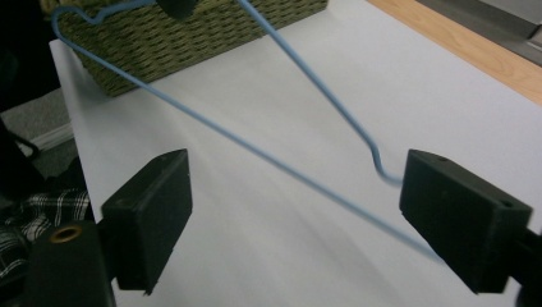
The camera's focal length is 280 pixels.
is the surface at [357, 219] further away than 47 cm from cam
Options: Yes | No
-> No
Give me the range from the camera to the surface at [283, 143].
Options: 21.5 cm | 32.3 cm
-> 32.3 cm
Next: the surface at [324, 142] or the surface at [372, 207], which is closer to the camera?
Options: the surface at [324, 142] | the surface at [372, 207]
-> the surface at [372, 207]
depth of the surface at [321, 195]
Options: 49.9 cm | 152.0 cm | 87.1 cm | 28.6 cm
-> 28.6 cm
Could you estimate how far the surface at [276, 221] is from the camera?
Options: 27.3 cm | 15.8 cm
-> 27.3 cm
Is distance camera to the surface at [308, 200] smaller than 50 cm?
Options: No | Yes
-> Yes
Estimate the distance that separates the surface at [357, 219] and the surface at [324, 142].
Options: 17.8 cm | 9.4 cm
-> 9.4 cm
